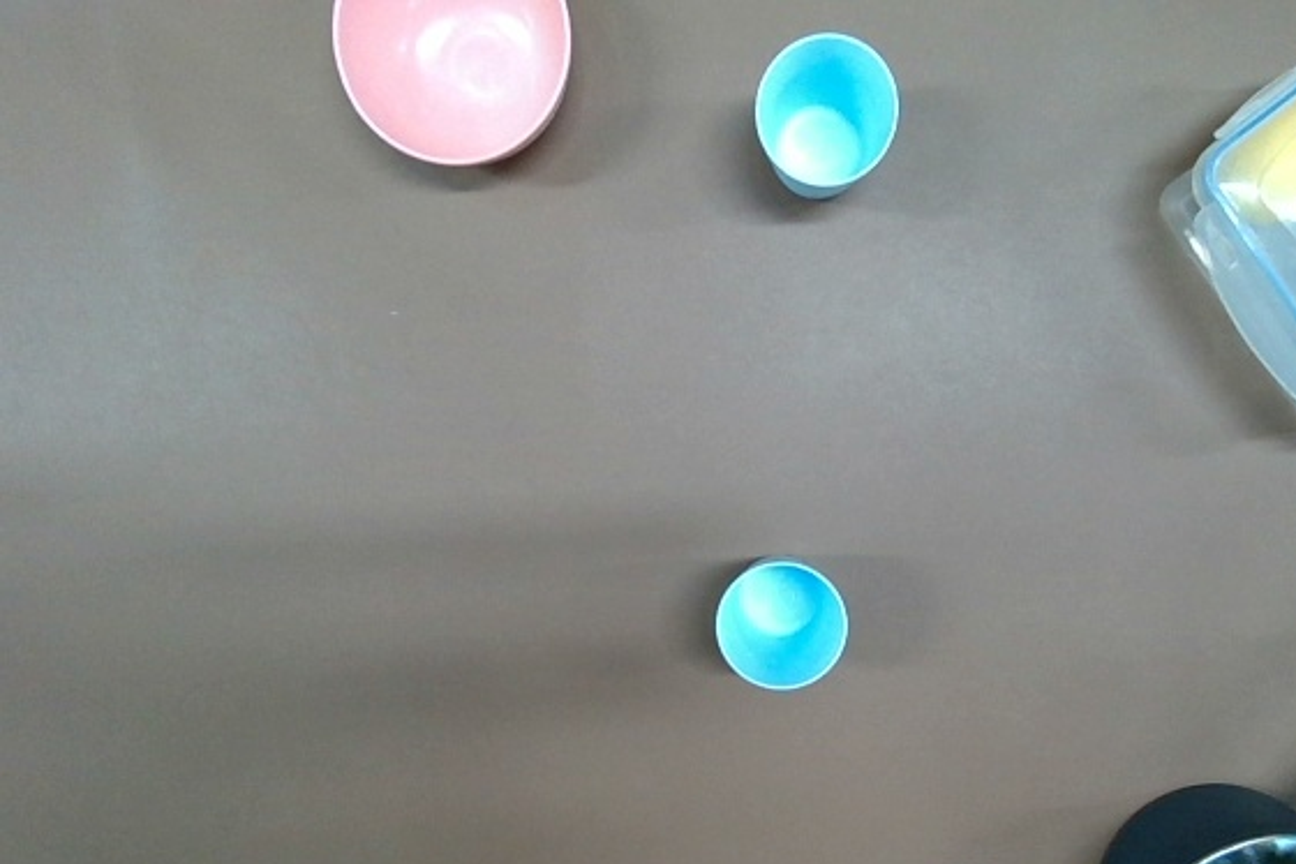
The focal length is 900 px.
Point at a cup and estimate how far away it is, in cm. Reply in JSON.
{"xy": [828, 93], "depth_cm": 53.2}
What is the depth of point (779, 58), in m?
0.499
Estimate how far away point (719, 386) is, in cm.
58.1
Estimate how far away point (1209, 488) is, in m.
0.583
